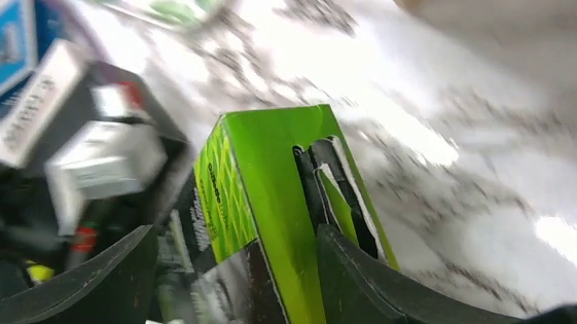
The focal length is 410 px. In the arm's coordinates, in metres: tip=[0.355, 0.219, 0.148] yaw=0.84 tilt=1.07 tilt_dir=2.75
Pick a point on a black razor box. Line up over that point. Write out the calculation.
Black razor box: at (254, 190)
Where the gripper would land: (243, 235)
Gap right in the picture ≈ 0.007 m
Gap up in the picture ≈ 0.016 m
Picture right, in the arm's axes = (cos(yaw), sin(yaw)) = (cos(0.84), sin(0.84)) = (0.667, 0.745)
Picture up, in the arm's axes = (-sin(yaw), cos(yaw)) = (-0.745, 0.667)
Move = gap right × picture right + gap up × picture up = 0.007 × (0.667, 0.745) + 0.016 × (-0.745, 0.667) = (-0.007, 0.016) m
Target = tip + move = (0.355, 0.219) + (-0.007, 0.016) = (0.348, 0.235) m
Length of the move = √((-0.007)² + 0.016²) = 0.017 m
Already lined up (within 0.02 m)? 0.017 < 0.02, so yes
